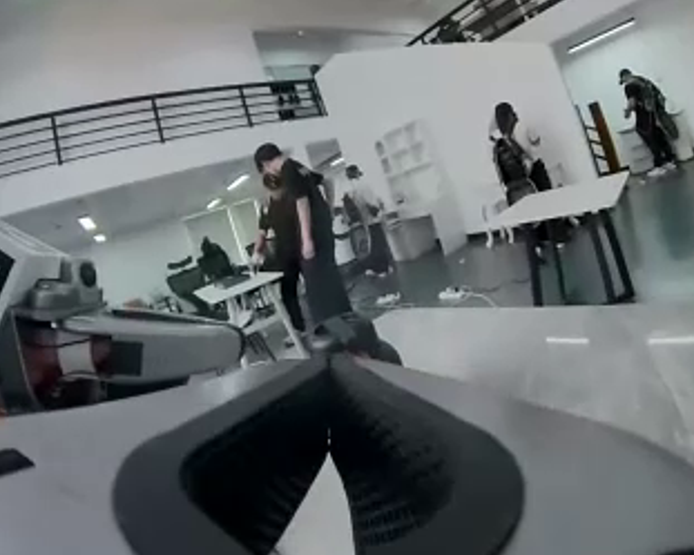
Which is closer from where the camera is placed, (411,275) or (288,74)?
(411,275)

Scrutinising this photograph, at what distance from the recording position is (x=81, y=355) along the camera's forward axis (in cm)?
16.1

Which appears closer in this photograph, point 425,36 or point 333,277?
point 333,277

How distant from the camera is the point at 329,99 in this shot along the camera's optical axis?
536.0cm

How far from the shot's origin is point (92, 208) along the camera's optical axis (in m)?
4.405

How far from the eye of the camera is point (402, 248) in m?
4.737

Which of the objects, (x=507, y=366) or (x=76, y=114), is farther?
(x=76, y=114)

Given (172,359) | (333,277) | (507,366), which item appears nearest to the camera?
(172,359)

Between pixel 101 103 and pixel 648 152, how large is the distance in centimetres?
802.2

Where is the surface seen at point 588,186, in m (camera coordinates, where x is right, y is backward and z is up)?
(1.374, -1.644, 0.450)

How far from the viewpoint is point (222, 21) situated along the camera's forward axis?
14.989 ft

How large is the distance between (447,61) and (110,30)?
515.9 centimetres

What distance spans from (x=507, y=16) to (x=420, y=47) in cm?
211.0

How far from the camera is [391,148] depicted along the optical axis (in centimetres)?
467.7

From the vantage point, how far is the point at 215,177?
5.438 meters

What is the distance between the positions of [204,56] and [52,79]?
2438mm

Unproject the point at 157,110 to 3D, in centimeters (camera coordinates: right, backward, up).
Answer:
(-284.9, -414.3, 236.1)

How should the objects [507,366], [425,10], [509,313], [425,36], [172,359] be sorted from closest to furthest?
1. [172,359]
2. [507,366]
3. [509,313]
4. [425,36]
5. [425,10]

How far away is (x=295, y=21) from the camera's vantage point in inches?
209.47

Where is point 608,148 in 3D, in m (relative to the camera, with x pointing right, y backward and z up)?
(3.755, -3.887, 1.625)

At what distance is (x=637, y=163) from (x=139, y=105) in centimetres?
753.6

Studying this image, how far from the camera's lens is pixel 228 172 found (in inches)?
215.97

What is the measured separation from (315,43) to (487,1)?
11.985ft
